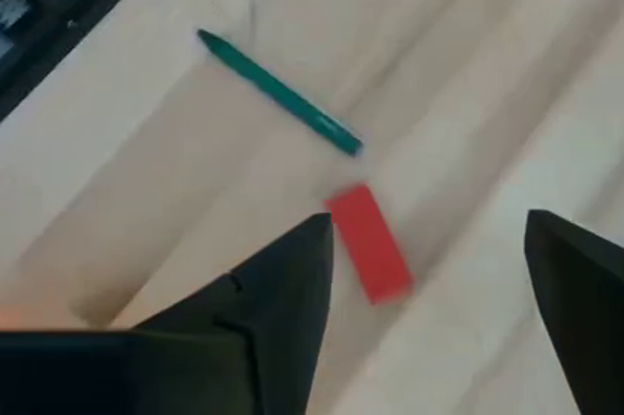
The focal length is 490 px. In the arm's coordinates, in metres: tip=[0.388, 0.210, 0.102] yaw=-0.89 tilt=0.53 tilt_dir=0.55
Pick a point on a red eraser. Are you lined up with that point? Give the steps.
Red eraser: at (368, 243)
Spot straight below the gripper: (390, 231)
Offset right in the image ≈ -0.009 m
Offset up in the image ≈ -0.005 m
Image right, in the arm's axes = (cos(yaw), sin(yaw)) = (cos(-0.89), sin(-0.89)) = (0.629, -0.777)
Image up, in the arm's axes = (-sin(yaw), cos(yaw)) = (0.777, 0.629)
Move = offset right × image right + offset up × image up = -0.009 × (0.629, -0.777) + (-0.005) × (0.777, 0.629) = (-0.010, 0.004) m
New position = tip + move = (0.388, 0.210) + (-0.010, 0.004) = (0.378, 0.214) m
Length of the move = √((-0.010)² + 0.004²) = 0.011 m
Lined up (within 0.02 m)? 0.011 < 0.02, so yes
